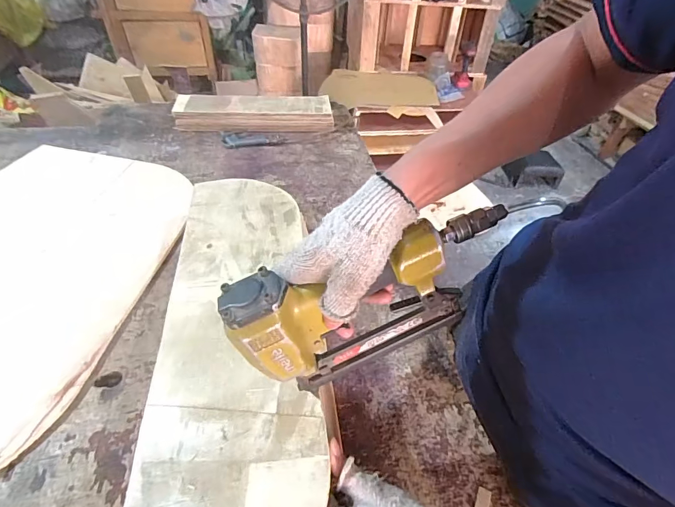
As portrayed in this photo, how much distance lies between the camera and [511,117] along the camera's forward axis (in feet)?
1.103

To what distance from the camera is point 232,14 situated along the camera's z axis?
2.350 metres

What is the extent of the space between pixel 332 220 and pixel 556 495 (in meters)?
0.353

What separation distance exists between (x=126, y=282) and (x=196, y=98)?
50.6 centimetres

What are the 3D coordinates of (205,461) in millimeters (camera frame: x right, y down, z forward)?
(-134, 212, 433)

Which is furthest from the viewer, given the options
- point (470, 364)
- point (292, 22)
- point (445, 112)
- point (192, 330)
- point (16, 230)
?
point (292, 22)

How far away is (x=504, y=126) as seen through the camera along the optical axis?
0.338 meters

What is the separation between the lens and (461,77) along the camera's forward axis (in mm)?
2073

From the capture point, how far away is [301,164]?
948 millimetres

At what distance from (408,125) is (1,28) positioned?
6.863ft

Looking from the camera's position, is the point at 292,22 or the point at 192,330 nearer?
the point at 192,330

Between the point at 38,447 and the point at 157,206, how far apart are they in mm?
462

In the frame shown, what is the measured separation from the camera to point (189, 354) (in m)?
0.524

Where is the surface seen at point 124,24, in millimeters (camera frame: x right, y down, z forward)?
(-1172, -1275, 2301)

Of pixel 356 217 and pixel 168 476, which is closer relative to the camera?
pixel 356 217

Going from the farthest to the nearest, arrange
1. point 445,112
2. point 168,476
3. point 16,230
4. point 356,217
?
point 445,112
point 16,230
point 168,476
point 356,217

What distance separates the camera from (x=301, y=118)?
3.335ft

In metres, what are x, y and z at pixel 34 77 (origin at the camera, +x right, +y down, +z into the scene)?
(-1.280, -0.751, 1.800)

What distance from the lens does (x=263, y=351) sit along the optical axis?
1.184 feet

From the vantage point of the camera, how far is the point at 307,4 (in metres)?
2.197

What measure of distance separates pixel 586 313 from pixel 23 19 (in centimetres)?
281.5

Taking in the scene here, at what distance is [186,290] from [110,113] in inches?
28.86

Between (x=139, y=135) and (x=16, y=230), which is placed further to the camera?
(x=139, y=135)
